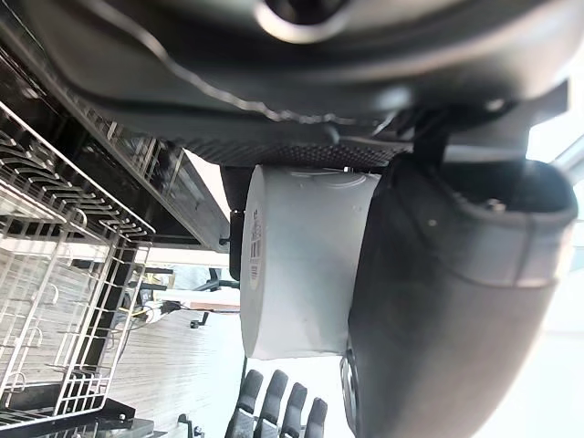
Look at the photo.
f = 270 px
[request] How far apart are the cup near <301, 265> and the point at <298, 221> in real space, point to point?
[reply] The direct distance between the cup near <301, 265> and the point at <298, 221> works out to 14 millimetres.
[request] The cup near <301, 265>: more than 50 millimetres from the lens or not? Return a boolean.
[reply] true
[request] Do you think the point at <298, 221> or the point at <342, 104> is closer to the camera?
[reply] Checking the point at <298, 221> against the point at <342, 104>, the one with less depth is the point at <342, 104>.
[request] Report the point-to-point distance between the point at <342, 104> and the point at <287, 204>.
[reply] The direct distance between the point at <342, 104> and the point at <287, 204> works out to 43 millimetres.
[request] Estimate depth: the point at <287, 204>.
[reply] Measured from the camera, the point at <287, 204> is 87 millimetres away.
